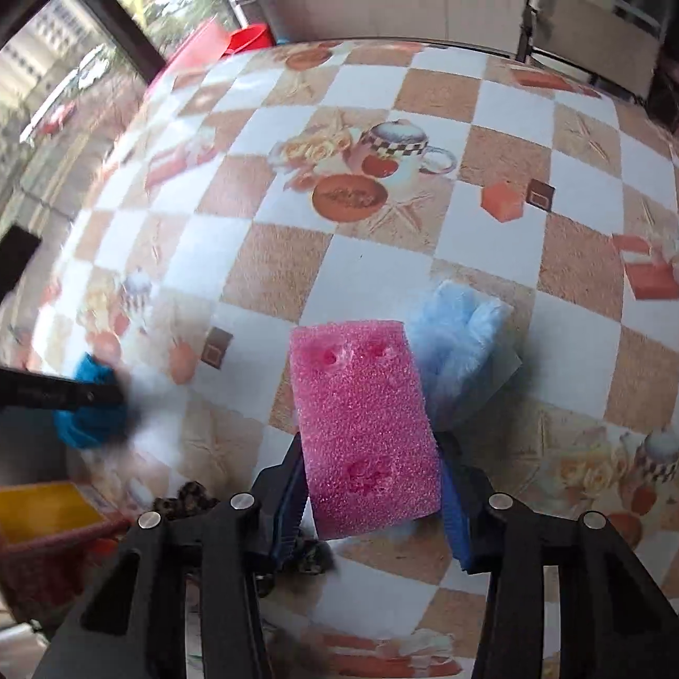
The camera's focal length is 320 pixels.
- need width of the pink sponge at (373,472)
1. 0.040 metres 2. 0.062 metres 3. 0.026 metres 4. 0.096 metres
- 1. 0.040 metres
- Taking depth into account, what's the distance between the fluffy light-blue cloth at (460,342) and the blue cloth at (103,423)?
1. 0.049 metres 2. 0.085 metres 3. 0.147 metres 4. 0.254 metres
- 4. 0.254 metres
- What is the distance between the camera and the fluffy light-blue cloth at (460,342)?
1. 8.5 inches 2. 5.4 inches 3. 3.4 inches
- 2. 5.4 inches
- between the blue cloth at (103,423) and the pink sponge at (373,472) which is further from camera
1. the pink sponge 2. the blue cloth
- 2. the blue cloth
